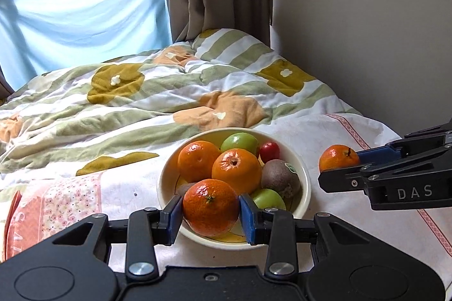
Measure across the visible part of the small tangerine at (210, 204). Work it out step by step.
Real size ≈ 3.6 cm
Edges: (210, 178), (212, 237)
Size in the image = √((212 − 210)² + (237 − 178)²) = 59 px
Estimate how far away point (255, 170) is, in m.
0.265
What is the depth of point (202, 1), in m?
1.057
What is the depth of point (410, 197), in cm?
8.5
